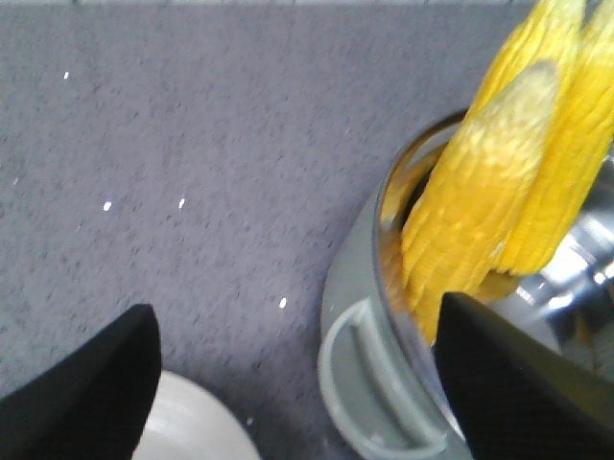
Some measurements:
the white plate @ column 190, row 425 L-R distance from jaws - left 2.4 in
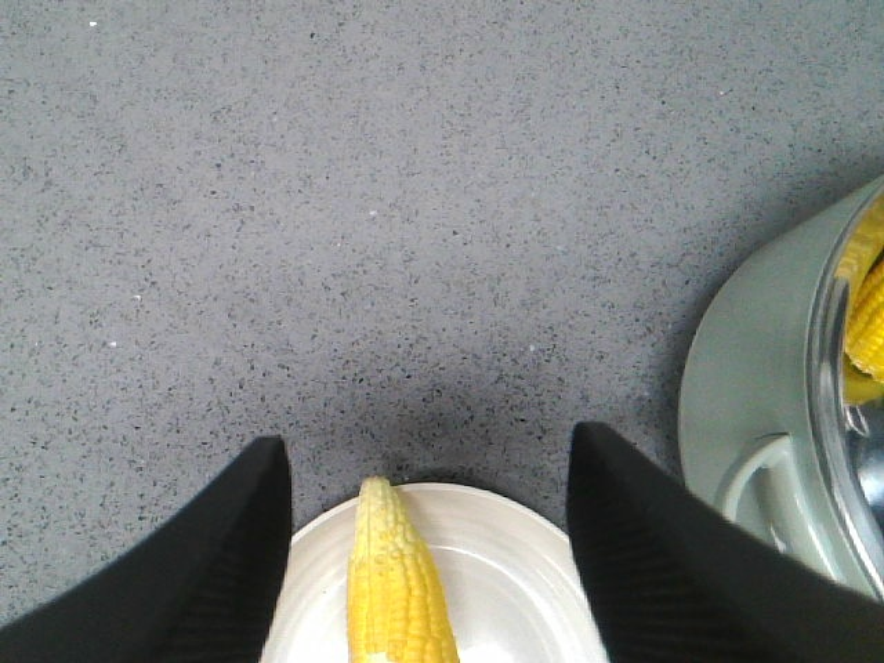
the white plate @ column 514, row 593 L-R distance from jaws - right 1.8 in
